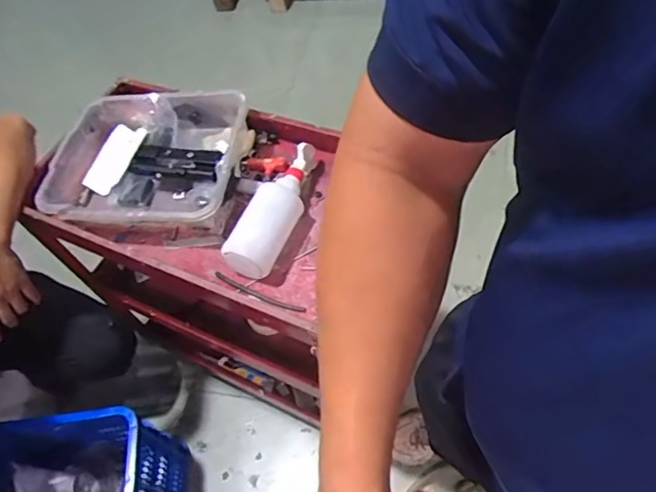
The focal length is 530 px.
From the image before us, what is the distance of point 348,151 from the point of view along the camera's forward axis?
32.3cm

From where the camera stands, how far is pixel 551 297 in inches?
10.67

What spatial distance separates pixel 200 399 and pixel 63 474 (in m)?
0.353

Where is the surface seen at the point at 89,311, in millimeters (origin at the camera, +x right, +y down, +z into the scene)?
(-545, 149, 1217)

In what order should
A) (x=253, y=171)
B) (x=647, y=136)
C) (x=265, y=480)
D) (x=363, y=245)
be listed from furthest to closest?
(x=265, y=480)
(x=253, y=171)
(x=363, y=245)
(x=647, y=136)

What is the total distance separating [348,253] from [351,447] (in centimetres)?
13.3

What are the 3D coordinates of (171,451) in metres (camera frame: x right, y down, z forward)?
(-0.364, 0.477, 1.237)

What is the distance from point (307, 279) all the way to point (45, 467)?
0.837 m

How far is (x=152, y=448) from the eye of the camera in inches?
46.43

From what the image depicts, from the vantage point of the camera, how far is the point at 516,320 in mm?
318

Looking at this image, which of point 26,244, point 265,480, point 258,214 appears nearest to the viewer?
point 258,214

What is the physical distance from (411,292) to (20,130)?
2.827 ft

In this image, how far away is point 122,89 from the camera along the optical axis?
100.3cm

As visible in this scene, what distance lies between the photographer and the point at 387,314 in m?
0.337

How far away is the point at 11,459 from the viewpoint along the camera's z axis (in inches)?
46.20

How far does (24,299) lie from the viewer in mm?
900

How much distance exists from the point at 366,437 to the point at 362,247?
5.10 inches

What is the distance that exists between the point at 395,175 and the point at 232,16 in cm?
207.8

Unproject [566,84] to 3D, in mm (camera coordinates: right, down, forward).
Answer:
(91, -62, 204)

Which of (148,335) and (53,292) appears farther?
(148,335)

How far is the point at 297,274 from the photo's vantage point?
2.722ft

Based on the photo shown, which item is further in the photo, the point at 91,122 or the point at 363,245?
the point at 91,122

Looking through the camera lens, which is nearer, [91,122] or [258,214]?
[258,214]
